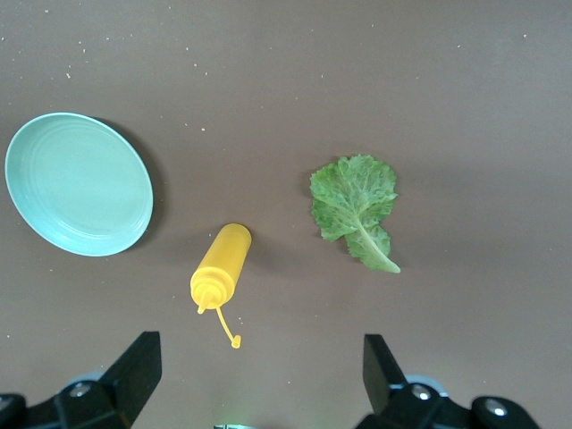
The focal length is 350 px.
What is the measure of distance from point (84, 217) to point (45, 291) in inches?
6.45

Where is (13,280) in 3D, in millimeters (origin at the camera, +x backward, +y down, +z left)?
(-547, 103, 438)

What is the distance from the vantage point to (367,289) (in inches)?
20.35

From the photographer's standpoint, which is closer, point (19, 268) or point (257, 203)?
point (257, 203)

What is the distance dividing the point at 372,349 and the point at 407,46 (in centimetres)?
38.1

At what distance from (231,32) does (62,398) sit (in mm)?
406

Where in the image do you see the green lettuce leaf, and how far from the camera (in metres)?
(356, 207), 0.450 metres

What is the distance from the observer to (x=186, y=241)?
505 millimetres

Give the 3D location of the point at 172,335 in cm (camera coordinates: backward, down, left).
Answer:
(-56.9, 19.8, 19.2)

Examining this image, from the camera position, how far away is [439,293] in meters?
0.51

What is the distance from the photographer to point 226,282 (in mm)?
364

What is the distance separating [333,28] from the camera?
0.40 m

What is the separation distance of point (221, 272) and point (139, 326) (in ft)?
0.96

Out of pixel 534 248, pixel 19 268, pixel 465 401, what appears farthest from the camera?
pixel 465 401

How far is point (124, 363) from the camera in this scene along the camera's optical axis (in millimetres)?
121

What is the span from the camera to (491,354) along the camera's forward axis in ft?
1.79

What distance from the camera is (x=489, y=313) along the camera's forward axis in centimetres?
52.0
